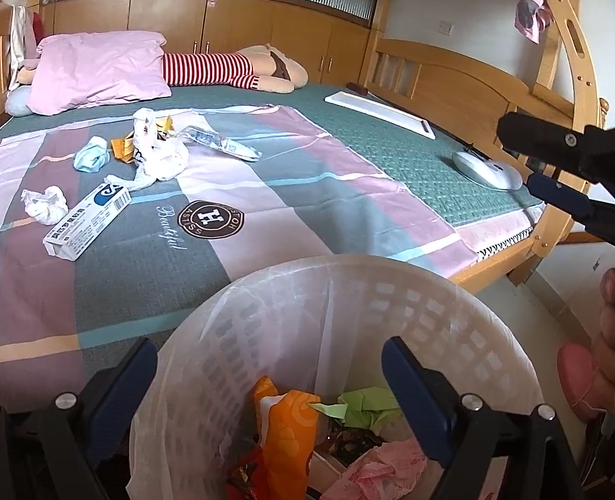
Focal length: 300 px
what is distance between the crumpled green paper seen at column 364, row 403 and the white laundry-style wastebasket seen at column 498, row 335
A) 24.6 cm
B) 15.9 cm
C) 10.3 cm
B) 15.9 cm
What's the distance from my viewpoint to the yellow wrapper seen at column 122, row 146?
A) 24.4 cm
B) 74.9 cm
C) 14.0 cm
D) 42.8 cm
D) 42.8 cm
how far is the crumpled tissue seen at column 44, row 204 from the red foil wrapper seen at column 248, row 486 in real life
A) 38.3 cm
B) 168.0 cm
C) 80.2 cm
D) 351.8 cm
A) 38.3 cm
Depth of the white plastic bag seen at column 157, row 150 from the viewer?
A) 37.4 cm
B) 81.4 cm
A) 37.4 cm
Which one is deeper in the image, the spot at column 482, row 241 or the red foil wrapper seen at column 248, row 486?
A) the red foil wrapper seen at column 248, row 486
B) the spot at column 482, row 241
B) the spot at column 482, row 241
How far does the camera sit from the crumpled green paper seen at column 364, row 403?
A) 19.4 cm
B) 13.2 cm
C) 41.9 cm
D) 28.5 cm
D) 28.5 cm
